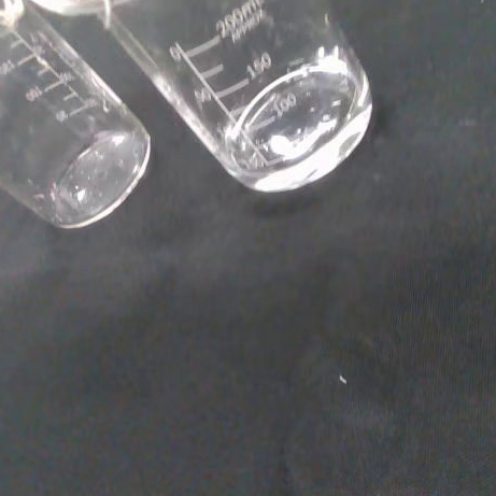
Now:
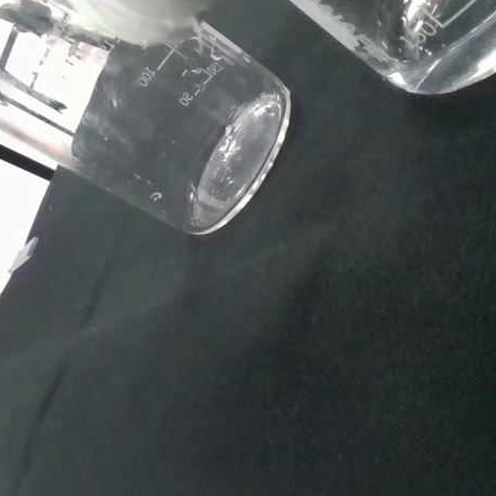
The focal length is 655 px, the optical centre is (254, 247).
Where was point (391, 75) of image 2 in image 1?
[228, 169]
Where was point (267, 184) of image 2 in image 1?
[125, 205]
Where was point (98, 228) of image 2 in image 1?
out of view
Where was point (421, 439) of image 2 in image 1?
[220, 387]
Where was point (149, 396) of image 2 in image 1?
[10, 343]
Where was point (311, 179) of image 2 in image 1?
[163, 213]
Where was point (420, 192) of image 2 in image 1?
[237, 247]
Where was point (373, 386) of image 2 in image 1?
[196, 356]
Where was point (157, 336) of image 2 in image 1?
[16, 298]
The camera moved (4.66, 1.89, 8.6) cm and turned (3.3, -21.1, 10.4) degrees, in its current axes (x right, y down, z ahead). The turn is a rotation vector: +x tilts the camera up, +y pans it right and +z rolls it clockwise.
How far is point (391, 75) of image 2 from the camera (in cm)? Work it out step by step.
Match in image 1: (228, 169)
Lens distortion: small
With the camera's turn undone = (228, 169) rotated by (-3.3, 21.1, -10.4) degrees = (464, 188)
Disparity in y = 188 - 75 = 113 px
Pixels from centre = 188 - 247 = -59 px
Depth = (focal length * move down - pixels from centre * move ahead) / disparity = (655 * 1.89 - (-59) * 8.6) / 113 = (1237.95 - (-507.4)) / 113 = 1745.35 / 113 = 15.4 cm
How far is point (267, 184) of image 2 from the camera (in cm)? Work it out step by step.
Match in image 1: (125, 205)
Lens distortion: small
With the camera's turn undone = (125, 205) rotated by (-3.3, 21.1, -10.4) degrees = (366, 245)
Disparity in x = 366 - 267 = 99 px
Pixels from centre = 366 - 254 = 112 px
Depth = (focal length * move right - pixels from centre * move ahead) / disparity = (655 * 4.66 - 112 * 8.6) / 99 = (3052.3 - 963.2) / 99 = 2089.1 / 99 = 21.1 cm
